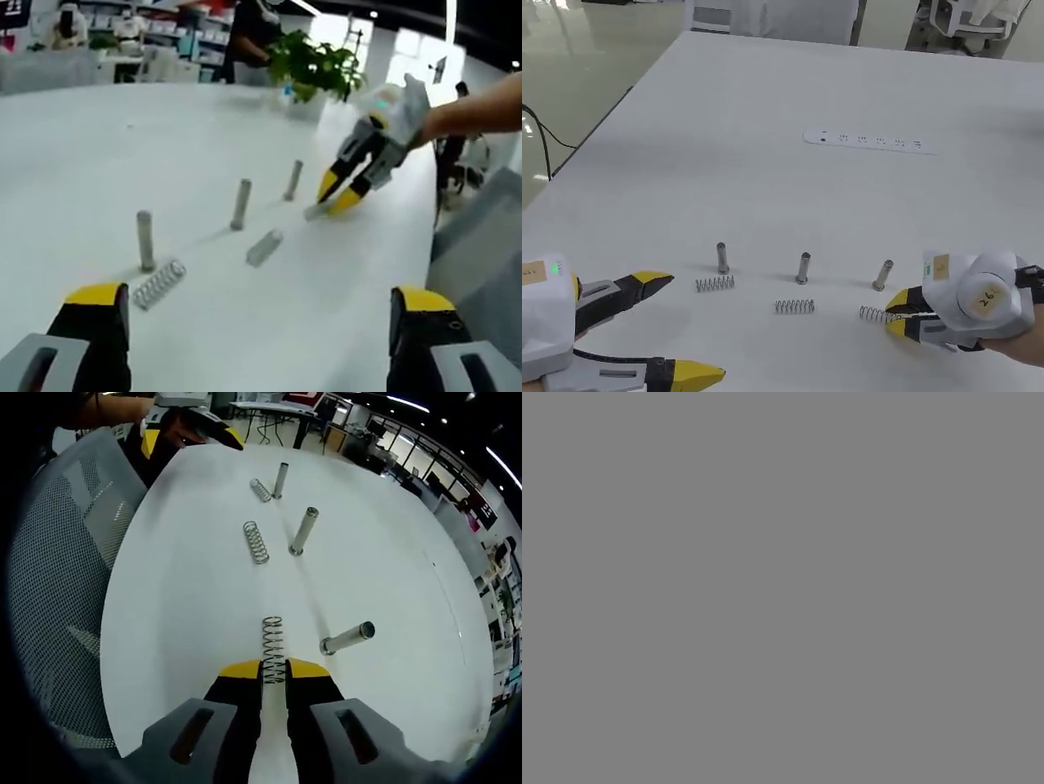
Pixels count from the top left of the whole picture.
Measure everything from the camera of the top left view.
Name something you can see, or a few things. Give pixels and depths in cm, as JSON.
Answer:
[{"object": "potted plant", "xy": [314, 67], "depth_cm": 81.8}]

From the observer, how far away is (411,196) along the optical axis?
0.473 metres

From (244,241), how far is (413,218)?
298 millimetres

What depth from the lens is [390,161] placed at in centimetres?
29.7

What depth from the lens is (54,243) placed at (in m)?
0.189

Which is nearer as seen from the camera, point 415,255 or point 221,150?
point 415,255

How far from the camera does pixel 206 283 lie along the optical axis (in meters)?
0.210

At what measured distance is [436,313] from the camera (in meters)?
0.075

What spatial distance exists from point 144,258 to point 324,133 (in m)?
0.698

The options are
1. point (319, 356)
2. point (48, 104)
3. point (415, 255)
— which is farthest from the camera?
point (48, 104)

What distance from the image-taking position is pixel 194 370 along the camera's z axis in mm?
140

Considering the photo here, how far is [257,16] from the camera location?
1303 mm

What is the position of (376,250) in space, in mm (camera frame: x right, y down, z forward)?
(142, 71, 295)

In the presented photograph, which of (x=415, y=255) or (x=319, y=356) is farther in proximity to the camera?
(x=415, y=255)

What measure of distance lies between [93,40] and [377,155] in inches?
150.00

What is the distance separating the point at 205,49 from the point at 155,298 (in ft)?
15.414

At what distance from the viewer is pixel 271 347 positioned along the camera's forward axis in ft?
0.552

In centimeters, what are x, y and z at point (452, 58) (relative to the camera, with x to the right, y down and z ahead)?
(334.2, -229.2, 309.7)
